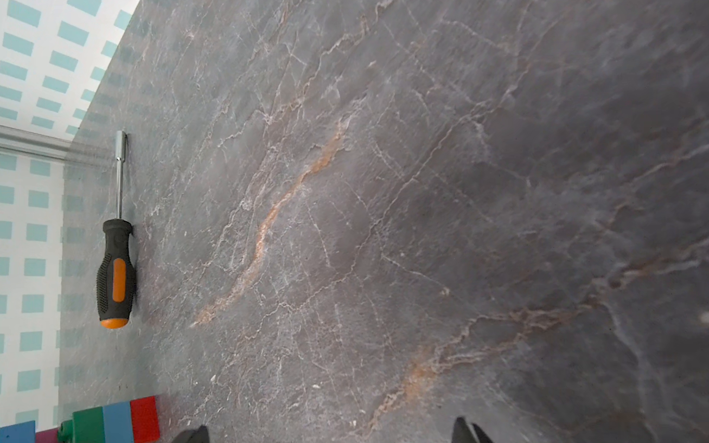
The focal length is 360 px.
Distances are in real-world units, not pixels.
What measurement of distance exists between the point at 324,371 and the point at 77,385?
49.5cm

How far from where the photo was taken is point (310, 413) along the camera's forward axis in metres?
0.16

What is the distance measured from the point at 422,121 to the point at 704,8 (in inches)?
2.94

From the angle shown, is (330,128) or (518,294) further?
(330,128)

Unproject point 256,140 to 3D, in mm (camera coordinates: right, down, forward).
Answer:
(-60, -45, 219)

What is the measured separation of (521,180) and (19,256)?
31.41 inches

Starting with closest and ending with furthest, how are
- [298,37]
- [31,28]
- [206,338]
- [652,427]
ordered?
[652,427] < [298,37] < [206,338] < [31,28]

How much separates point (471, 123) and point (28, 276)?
777 millimetres

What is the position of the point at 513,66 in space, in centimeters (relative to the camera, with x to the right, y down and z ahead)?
(5.0, -4.5, 12.5)

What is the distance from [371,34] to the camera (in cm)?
16.7

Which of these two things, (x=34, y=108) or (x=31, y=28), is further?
(x=34, y=108)

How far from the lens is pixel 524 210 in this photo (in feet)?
0.38

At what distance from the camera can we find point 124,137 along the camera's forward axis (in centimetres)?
39.1

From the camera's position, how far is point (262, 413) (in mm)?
187

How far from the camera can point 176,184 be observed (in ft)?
0.96

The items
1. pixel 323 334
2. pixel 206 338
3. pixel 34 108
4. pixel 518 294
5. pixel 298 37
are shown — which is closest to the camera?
pixel 518 294

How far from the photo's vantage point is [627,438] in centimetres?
9.3

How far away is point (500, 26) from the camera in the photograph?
129 mm

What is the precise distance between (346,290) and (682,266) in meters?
0.11

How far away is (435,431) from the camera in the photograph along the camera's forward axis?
124mm

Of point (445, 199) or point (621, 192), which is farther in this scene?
point (445, 199)

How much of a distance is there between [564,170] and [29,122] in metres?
0.81

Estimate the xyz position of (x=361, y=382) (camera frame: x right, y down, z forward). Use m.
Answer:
(0.002, 0.062, 0.148)
